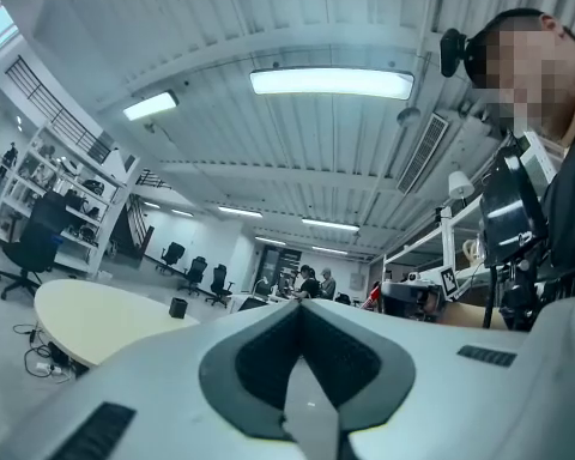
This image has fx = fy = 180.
Identify whichever of the spot at pixel <235, 147> and the spot at pixel <326, 221> lies farther from the camera.
The spot at pixel <326, 221>
Of the spot at pixel <248, 230> and the spot at pixel <385, 232>, which has the smaller depth?
The spot at pixel <385, 232>
What's the depth of the spot at pixel <351, 149> in this frame?
2.00 meters
